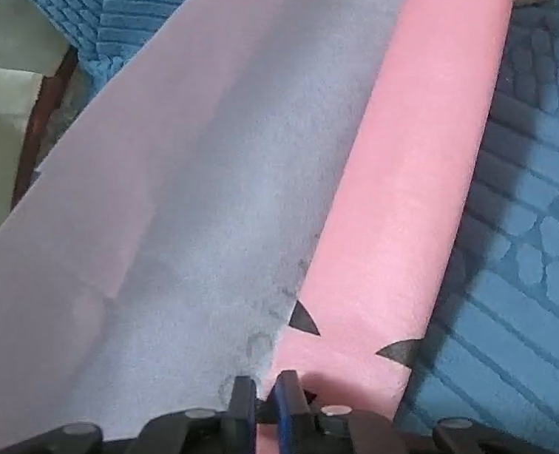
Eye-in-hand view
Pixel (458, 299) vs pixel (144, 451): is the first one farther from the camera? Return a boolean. True
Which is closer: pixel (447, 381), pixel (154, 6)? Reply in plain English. Closer: pixel (447, 381)
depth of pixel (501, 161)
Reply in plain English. Around 17.2 centimeters.
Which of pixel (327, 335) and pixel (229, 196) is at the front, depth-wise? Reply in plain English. It's pixel (327, 335).
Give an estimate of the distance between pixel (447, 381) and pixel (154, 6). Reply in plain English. It comes to 26.6 centimeters.
